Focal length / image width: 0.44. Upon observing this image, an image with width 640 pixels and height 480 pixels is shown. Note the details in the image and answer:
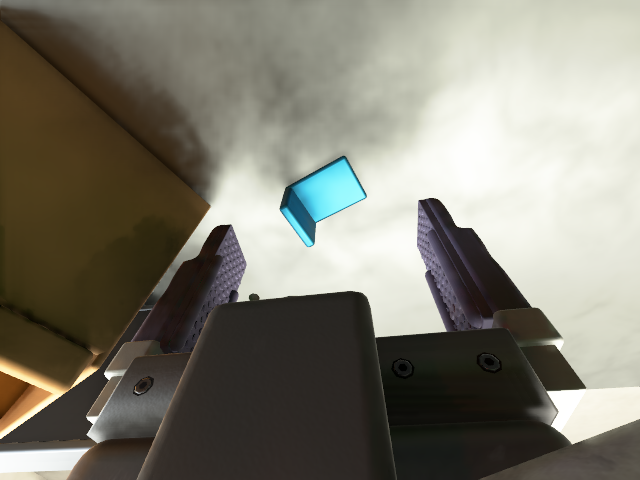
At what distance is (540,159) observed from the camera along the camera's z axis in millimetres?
177

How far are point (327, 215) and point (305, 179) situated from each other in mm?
29

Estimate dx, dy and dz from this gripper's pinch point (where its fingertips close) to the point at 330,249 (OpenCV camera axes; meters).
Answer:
(0.005, 0.010, 0.060)

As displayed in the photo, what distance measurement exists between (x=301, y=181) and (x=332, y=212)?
1.15 inches

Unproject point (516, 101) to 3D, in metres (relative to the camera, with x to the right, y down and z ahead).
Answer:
(0.106, -0.075, 0.160)

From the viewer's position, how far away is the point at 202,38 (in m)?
0.15

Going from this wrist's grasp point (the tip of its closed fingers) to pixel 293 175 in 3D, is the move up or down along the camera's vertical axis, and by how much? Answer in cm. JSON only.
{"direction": "up", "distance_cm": 3.8}

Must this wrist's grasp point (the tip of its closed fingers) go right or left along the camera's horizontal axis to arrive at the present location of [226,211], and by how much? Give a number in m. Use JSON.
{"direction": "left", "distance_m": 0.067}

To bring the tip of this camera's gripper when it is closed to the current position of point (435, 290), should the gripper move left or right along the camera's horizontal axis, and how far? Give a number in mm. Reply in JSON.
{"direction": "right", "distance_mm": 46}

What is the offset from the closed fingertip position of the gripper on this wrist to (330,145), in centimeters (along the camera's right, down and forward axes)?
(0.3, -5.3, 1.7)

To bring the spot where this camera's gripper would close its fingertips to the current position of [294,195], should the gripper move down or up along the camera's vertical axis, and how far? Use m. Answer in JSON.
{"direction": "up", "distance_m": 0.025}

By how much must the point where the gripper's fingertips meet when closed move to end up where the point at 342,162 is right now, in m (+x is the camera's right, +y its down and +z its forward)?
(0.010, -0.043, 0.019)

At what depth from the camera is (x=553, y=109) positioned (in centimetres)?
16.2

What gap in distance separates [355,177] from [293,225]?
0.05 m

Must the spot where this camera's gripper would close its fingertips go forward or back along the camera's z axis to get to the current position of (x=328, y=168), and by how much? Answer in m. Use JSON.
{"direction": "forward", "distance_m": 0.021}

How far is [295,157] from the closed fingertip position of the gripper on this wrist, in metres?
0.06

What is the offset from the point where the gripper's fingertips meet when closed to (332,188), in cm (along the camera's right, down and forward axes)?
(0.5, -2.9, 2.8)

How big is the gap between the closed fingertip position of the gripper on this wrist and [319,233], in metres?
0.05

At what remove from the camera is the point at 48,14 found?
5.64 inches

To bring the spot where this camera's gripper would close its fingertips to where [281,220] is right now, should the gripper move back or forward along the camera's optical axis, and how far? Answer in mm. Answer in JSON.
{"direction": "forward", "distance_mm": 47}
